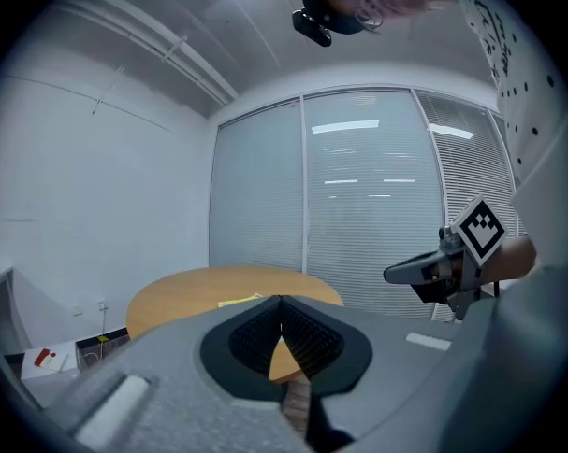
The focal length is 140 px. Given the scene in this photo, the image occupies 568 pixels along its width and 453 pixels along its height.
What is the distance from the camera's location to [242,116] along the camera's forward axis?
1456 mm

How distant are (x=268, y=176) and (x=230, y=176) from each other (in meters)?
0.472

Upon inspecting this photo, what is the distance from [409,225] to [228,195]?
65.06 inches

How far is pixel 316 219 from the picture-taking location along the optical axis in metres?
1.093

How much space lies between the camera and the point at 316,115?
1126mm

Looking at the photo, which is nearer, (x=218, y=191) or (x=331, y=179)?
(x=331, y=179)

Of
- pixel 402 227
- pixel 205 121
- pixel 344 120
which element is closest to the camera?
pixel 402 227

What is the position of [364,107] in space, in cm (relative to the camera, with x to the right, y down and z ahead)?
(73.9, -108.7, 96.5)

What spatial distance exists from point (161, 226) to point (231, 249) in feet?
2.611

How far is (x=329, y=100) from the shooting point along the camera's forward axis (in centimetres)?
108.3

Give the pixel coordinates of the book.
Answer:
(233, 302)

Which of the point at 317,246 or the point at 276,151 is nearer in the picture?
the point at 317,246

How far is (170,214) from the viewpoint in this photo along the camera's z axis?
128.8cm

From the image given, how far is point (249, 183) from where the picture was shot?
1.349m

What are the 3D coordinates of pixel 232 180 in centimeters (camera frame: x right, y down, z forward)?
(-55.3, -49.7, 143.1)

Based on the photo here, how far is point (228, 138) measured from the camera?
4.952ft

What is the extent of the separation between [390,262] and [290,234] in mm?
805

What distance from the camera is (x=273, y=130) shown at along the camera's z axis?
4.246 feet
